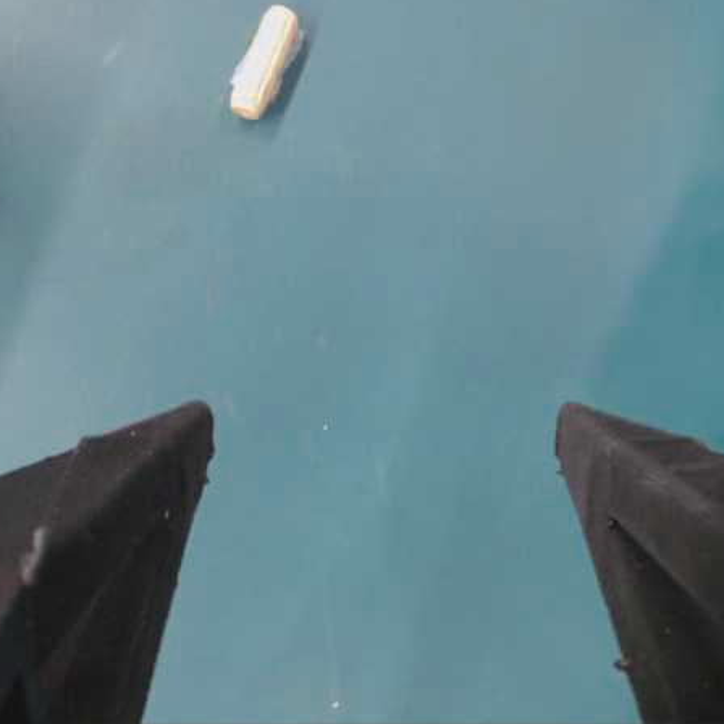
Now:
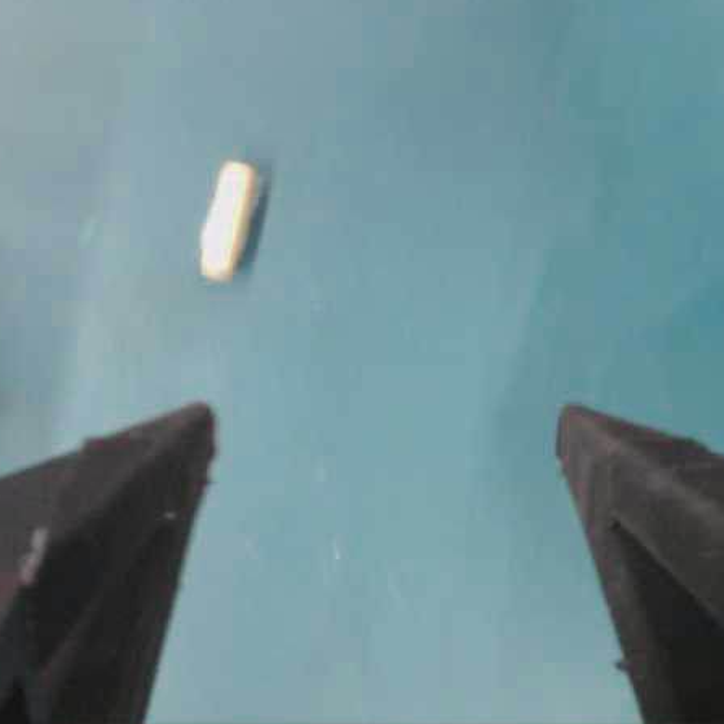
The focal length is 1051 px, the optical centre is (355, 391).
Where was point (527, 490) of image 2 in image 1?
[539, 397]
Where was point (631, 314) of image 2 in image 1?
[668, 230]
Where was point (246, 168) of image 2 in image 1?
[290, 14]
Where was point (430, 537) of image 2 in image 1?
[431, 432]
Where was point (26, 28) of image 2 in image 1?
out of view
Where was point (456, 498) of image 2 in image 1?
[463, 395]
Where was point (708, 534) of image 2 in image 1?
on the gripper
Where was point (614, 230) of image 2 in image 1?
[661, 142]
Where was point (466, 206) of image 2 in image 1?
[511, 94]
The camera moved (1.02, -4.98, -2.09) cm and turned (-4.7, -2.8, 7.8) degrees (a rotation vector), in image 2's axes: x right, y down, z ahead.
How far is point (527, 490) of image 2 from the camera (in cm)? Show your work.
In image 1: (539, 397)
Lens distortion: small
Corrected for the turn = (539, 397) rotated by (4.7, 2.8, -7.8) degrees = (586, 282)
Disparity in y = 282 - 490 = -208 px
Pixels from centre = 282 - 391 = -109 px
Depth = (focal length × move down - pixels from centre × move ahead) / disparity = (1051 × (-4.98) - (-109) × (-2.09)) / (-208) = (-5233.98 - 227.81) / (-208) = -5461.79 / (-208) = 26.3 cm
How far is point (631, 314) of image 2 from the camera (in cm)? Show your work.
In image 1: (668, 230)
Lens distortion: small
Corrected for the turn = (668, 230) rotated by (4.7, 2.8, -7.8) degrees = (699, 91)
Disparity in y = 91 - 314 = -223 px
Pixels from centre = 91 - 391 = -300 px
Depth = (focal length × move down - pixels from centre × move ahead) / disparity = (1051 × (-4.98) - (-300) × (-2.09)) / (-223) = (-5233.98 - 627) / (-223) = -5860.98 / (-223) = 26.3 cm
